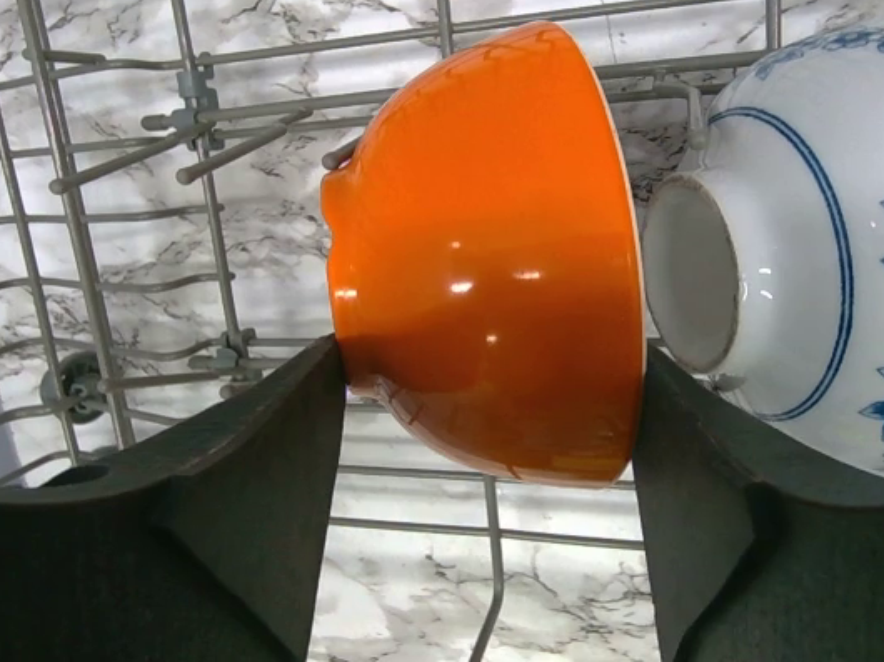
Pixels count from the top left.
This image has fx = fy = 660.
<question>Could you work out how far sideways the hand must move to line up with the blue-patterned white bowl @ 843,260? A rough figure will do.</question>
<answer>7 cm to the right.</answer>
<question>Could you work out how far sideways the hand must move to line up with the dish rack @ 217,145? A rough figure will do.</question>
<answer>12 cm to the left.</answer>
<question>From the tips of the fingers, how far forward along the approach axis is the dish rack @ 217,145? A rough figure will do.</question>
<answer>~13 cm.</answer>
<question>Tell the distance of the fingers tips to the orange bowl @ 484,270. A rough figure will do.</question>
<answer>~4 cm.</answer>
